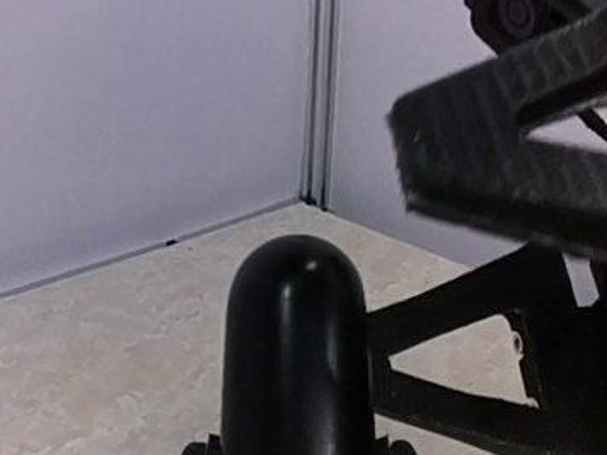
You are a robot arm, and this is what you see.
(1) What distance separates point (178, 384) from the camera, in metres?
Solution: 0.448 metres.
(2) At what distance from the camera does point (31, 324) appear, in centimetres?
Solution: 50.2 centimetres.
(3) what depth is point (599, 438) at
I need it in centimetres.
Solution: 12.7 centimetres.
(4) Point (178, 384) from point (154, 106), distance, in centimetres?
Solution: 33.3 centimetres.
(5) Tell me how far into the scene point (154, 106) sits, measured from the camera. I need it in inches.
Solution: 25.5 inches.
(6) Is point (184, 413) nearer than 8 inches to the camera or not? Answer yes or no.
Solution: No.
